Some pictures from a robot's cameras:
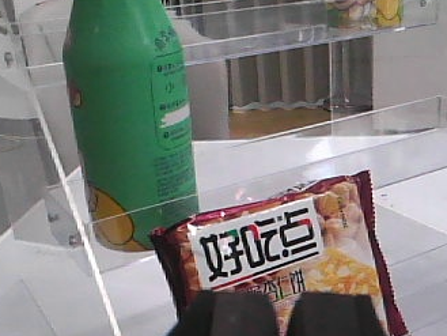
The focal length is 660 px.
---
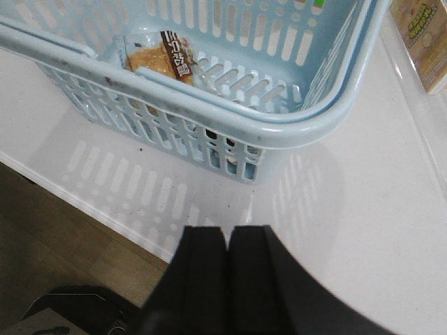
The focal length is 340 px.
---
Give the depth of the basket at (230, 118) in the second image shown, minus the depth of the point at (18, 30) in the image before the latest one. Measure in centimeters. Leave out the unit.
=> -23.4
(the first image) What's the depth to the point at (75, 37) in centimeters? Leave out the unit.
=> 36.7
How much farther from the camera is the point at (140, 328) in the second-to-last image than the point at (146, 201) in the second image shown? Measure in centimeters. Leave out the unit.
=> 12.0
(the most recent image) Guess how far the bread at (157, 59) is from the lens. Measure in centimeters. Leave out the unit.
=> 39.4
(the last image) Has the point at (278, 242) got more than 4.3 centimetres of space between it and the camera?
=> yes
